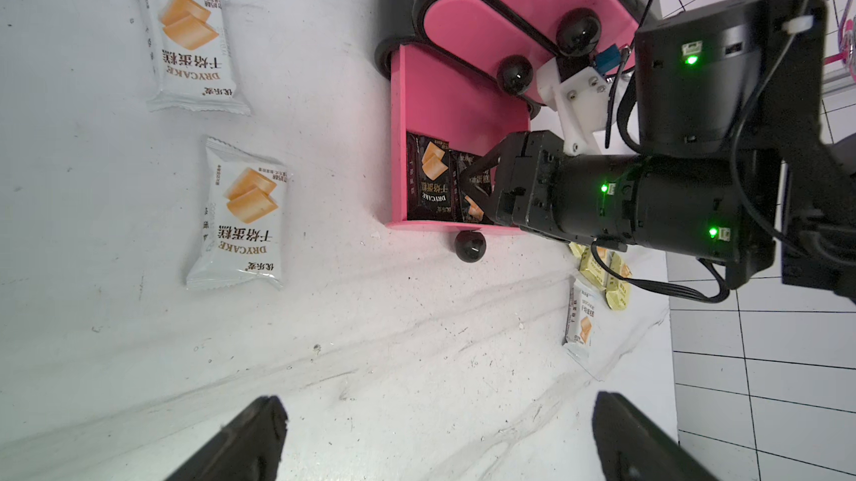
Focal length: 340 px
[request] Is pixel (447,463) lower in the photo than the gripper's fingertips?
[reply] yes
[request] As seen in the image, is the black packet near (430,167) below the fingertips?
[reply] no
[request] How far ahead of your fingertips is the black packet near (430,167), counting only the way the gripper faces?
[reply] ~22.5 cm
